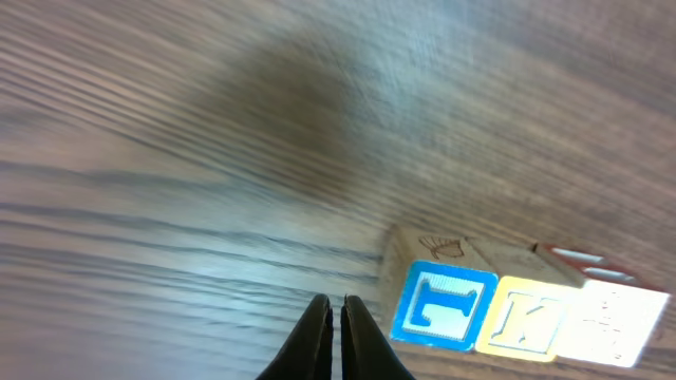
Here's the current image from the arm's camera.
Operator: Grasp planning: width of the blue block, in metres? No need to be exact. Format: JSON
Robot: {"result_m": 0.03}
